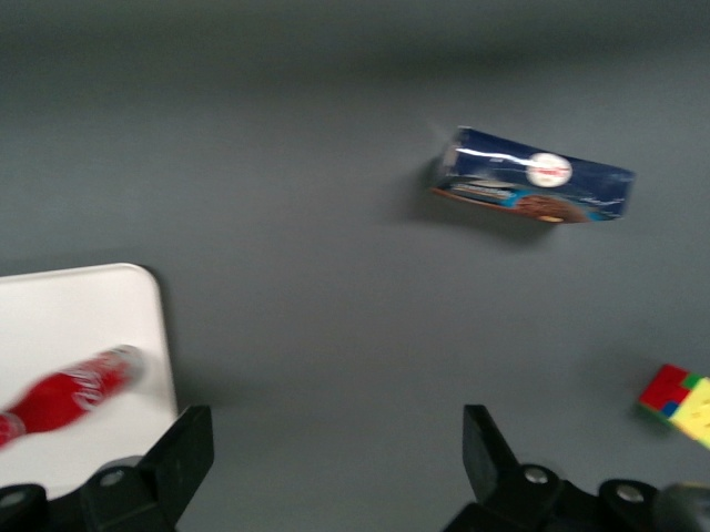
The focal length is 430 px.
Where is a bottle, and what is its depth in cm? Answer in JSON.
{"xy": [66, 392], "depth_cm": 37.2}
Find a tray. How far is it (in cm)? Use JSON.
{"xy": [101, 311], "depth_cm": 48.4}
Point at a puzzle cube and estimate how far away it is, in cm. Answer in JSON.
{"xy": [679, 402], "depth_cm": 44.4}
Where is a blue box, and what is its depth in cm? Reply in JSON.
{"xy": [535, 178], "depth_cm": 35.9}
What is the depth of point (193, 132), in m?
0.477
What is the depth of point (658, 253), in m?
0.489
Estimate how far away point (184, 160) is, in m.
0.478
